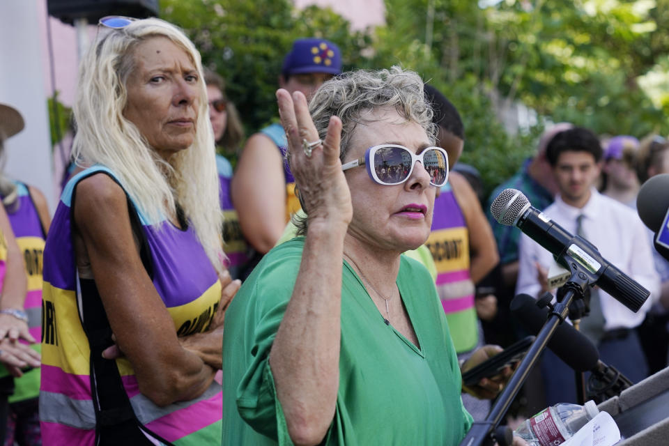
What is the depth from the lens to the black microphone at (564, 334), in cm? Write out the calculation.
Edges: (514, 296), (595, 366)
Real size across the line of sight ≈ 32.9 cm
Size in pixels = √((595 - 514)² + (366 - 296)²) = 107 px
Focal length ≈ 730 px
Distance = focal length · real size / size in pixels = 730 · 32.9 / 107 = 224.5 cm
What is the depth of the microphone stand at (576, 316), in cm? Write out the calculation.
Edges: (585, 289), (579, 403)
Real size across the line of sight ≈ 36.9 cm
Size in pixels = √((585 - 579)² + (403 - 289)²) = 114 px
Distance = focal length · real size / size in pixels = 730 · 36.9 / 114 = 236.3 cm
